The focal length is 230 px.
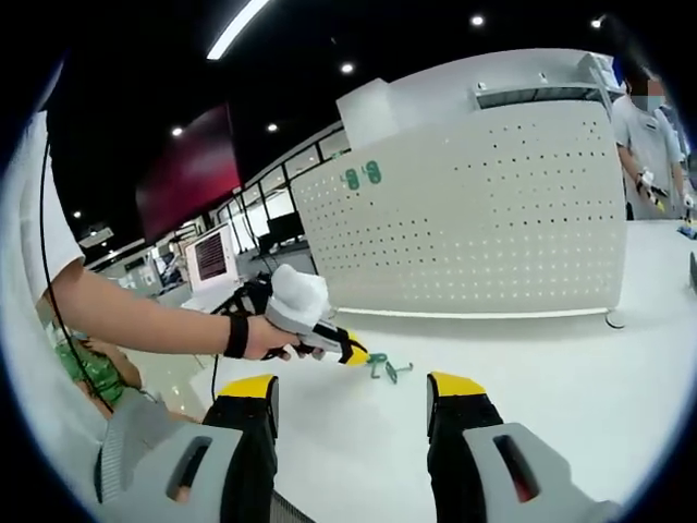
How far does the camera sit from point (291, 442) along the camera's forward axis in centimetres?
24.2

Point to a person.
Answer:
(646, 131)

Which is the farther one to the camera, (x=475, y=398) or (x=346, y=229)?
(x=346, y=229)

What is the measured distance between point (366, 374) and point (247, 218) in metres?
5.589

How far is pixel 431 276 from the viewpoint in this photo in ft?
1.416

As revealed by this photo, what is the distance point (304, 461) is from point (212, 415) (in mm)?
236

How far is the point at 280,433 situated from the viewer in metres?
0.262

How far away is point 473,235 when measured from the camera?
0.354 m

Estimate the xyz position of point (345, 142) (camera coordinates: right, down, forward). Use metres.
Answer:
(-0.108, -2.152, 3.469)

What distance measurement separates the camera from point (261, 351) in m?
0.275

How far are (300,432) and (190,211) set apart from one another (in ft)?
2.494

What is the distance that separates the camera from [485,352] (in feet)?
1.007

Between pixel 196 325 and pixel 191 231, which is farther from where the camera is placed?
pixel 191 231

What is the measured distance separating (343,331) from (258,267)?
9.191 feet

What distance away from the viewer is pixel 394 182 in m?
0.400

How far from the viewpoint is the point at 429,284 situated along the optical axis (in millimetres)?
441

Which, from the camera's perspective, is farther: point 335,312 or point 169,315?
point 335,312

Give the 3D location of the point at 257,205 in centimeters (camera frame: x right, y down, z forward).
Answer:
(-224.1, -152.1, 498.9)
